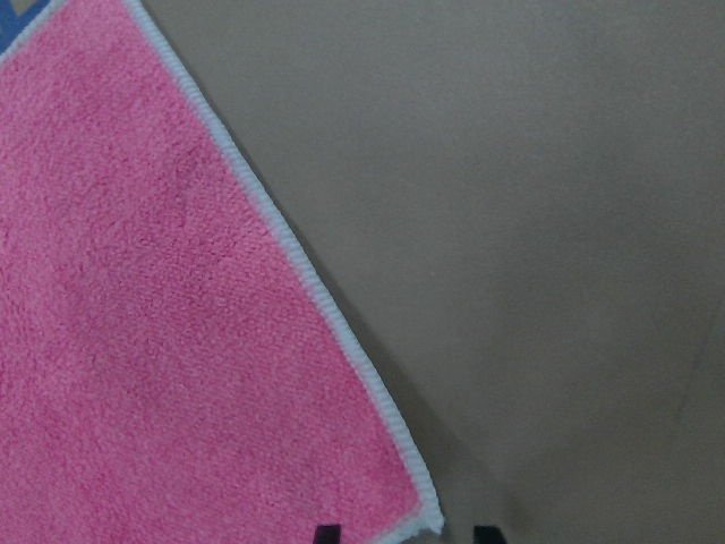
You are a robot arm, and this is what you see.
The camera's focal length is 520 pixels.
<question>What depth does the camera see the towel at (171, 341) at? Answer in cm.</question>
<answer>18.3 cm</answer>
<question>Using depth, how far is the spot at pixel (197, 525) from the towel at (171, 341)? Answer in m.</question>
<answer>0.063 m</answer>
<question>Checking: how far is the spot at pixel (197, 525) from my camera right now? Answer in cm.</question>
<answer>17.8 cm</answer>
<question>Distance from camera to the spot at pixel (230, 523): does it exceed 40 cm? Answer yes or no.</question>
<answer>No</answer>
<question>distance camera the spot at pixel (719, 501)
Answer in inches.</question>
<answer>5.5 in</answer>
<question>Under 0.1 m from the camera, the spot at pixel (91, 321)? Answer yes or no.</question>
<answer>No</answer>
